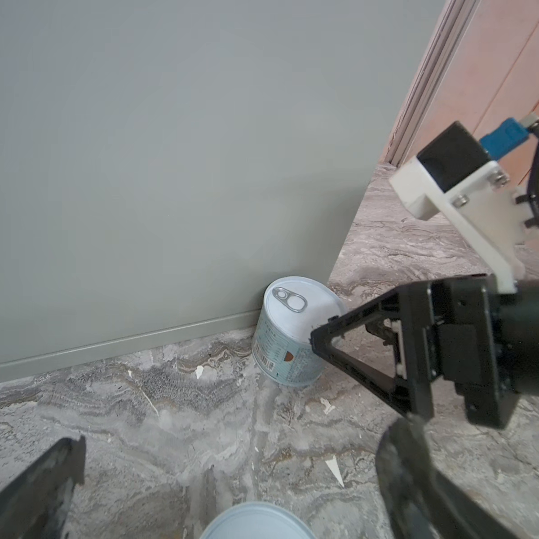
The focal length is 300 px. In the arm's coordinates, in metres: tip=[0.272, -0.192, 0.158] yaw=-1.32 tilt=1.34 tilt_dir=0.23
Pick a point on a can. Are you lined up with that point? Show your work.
Can: at (298, 306)
Where the gripper would land if lowered vertically: below the picture
Gap right in the picture ≈ 0.077 m
Gap up in the picture ≈ 0.152 m
Picture right, in the arm's axes = (cos(yaw), sin(yaw)) = (cos(-1.32), sin(-1.32)) = (0.248, -0.969)
Picture up, in the arm's axes = (-sin(yaw), cos(yaw)) = (0.969, 0.248)
Move = gap right × picture right + gap up × picture up = 0.077 × (0.248, -0.969) + 0.152 × (0.969, 0.248) = (0.166, -0.037) m
Target = tip + move = (0.272, -0.192) + (0.166, -0.037) = (0.438, -0.229) m
Distance to move = √(0.166² + (-0.037)²) = 0.170 m
Lined up (within 0.02 m)? 0.170 ≥ 0.02, so no
